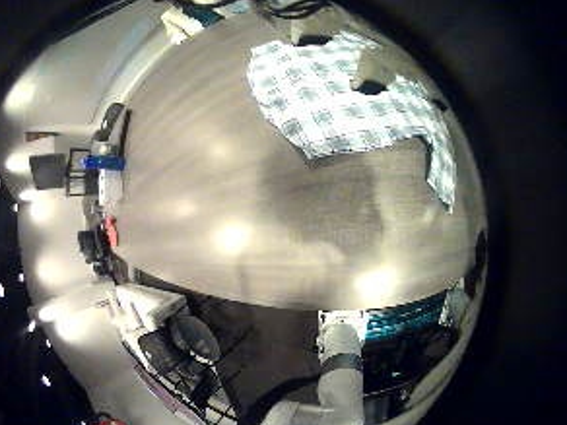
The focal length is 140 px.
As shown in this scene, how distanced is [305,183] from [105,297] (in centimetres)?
500.0

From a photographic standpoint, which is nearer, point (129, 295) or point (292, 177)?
point (292, 177)

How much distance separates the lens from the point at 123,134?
1.440ft

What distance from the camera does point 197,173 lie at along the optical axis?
32.6 centimetres

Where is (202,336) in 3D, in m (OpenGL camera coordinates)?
(-0.528, -0.927, -0.708)

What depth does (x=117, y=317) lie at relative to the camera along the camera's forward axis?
0.85 meters

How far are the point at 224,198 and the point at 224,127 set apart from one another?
17.8cm

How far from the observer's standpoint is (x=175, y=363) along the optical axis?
54.6 cm

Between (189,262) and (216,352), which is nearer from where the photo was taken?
(189,262)

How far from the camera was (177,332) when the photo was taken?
2.464 ft

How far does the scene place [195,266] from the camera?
1.076 feet

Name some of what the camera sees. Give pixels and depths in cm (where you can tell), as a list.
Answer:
- wooden table [230, 226]: 30.5 cm
- bottle [105, 177]: 35.1 cm
- checked shirt [350, 99]

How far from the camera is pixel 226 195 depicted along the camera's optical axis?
0.31 m

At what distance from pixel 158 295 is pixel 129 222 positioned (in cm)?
117.9

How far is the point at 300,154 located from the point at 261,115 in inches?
4.89

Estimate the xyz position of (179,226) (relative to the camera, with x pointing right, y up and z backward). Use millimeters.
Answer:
(-291, -30, -341)

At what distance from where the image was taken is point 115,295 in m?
1.10

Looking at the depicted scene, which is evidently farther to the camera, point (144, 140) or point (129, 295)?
point (129, 295)
